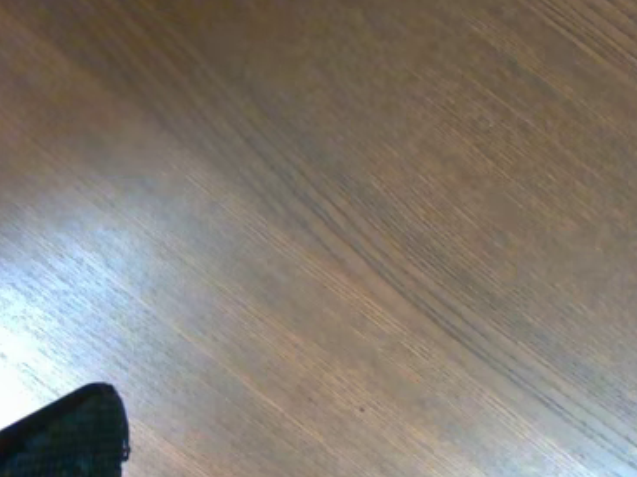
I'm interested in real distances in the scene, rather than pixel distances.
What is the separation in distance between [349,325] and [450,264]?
70mm

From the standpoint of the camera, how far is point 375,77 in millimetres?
291

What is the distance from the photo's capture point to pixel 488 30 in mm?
268

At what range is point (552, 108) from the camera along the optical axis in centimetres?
26.7

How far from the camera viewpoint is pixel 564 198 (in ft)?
0.91

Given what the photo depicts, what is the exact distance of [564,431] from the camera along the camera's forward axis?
30.6cm

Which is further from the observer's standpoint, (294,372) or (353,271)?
(294,372)

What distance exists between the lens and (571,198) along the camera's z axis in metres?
0.28

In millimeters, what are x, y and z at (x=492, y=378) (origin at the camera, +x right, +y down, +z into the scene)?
(98, 80, 312)

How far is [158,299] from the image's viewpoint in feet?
1.19

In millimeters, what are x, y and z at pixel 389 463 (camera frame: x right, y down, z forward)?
(44, 136, 344)

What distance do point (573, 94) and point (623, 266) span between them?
94 millimetres

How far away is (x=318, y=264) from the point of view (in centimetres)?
32.7

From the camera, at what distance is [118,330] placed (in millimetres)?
378

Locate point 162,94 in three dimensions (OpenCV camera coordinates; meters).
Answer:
(-0.086, -0.081, 0.330)

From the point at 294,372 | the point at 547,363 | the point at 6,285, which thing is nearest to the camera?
the point at 547,363

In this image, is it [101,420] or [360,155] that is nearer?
[101,420]

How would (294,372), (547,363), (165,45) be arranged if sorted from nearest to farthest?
(547,363) → (165,45) → (294,372)

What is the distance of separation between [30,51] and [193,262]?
153mm

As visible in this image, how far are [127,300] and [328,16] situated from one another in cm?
21.1

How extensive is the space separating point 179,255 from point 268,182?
73 mm

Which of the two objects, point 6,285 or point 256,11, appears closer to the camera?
point 256,11

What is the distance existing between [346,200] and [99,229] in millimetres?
155
